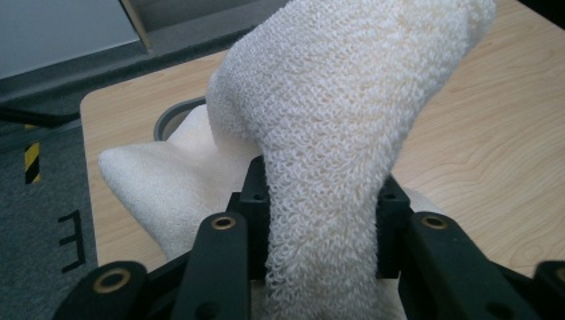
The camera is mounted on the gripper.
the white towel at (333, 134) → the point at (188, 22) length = 1681 mm
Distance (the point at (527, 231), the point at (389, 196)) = 358 mm
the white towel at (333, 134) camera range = 80 mm
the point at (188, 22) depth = 1511 mm
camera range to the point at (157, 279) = 66 mm
